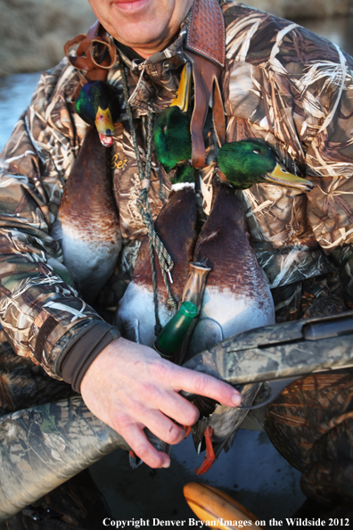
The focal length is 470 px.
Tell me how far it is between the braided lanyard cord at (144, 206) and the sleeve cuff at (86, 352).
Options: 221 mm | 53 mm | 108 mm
221 mm
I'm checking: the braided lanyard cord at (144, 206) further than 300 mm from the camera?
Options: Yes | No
Yes
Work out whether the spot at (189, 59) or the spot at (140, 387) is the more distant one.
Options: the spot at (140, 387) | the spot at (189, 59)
the spot at (189, 59)
